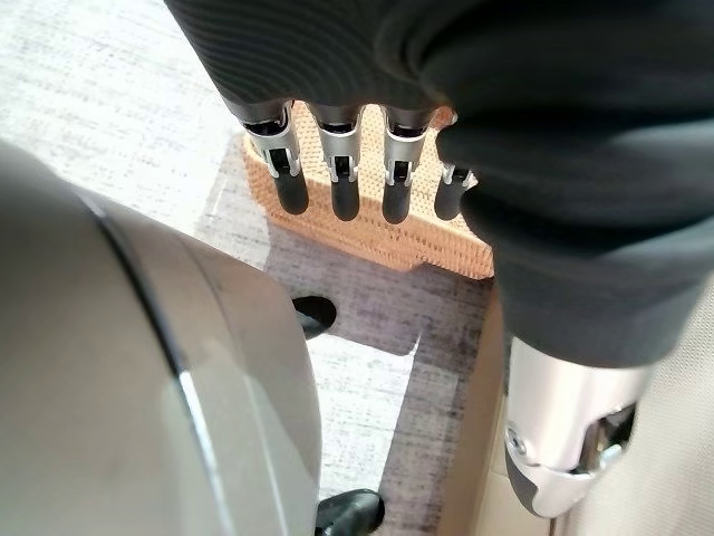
closest to cam between the spot at (102, 367) and the spot at (339, 383)?
1. the spot at (102, 367)
2. the spot at (339, 383)
Answer: 1
closest to cam between the spot at (620, 373) and the spot at (389, 499)?
1. the spot at (389, 499)
2. the spot at (620, 373)
Answer: 2
closest to cam between the spot at (287, 191) and the spot at (431, 308)?
1. the spot at (287, 191)
2. the spot at (431, 308)
Answer: 1
